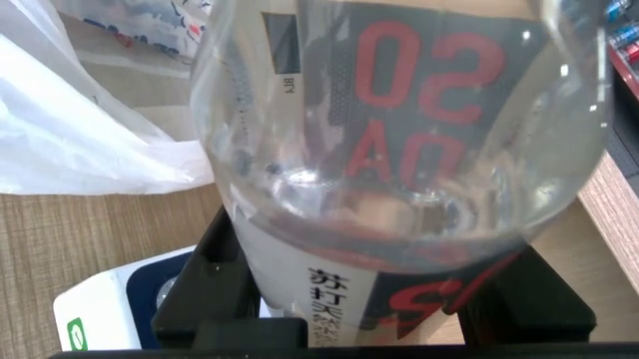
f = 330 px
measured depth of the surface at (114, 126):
16.5 centimetres.
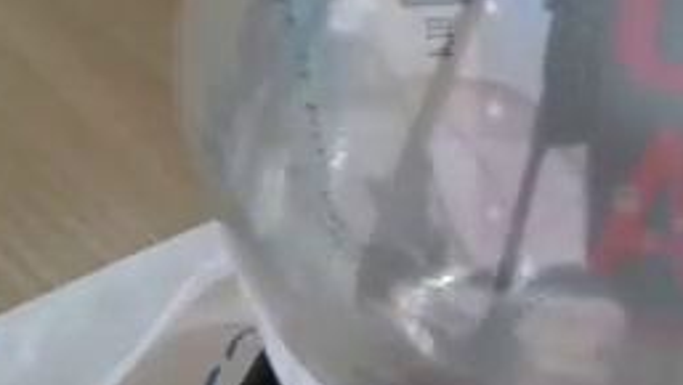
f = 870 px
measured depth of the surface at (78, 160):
31.8 centimetres.
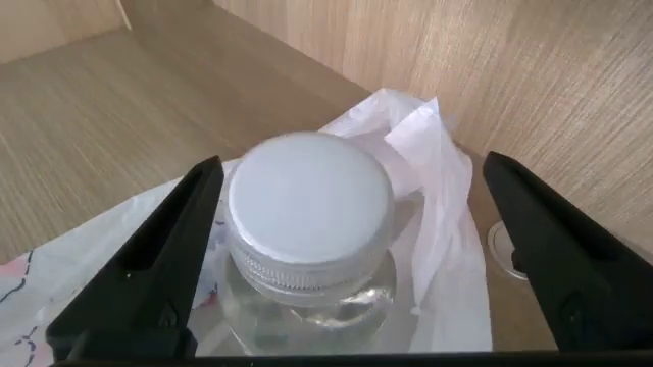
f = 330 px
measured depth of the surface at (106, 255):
17.7 centimetres.
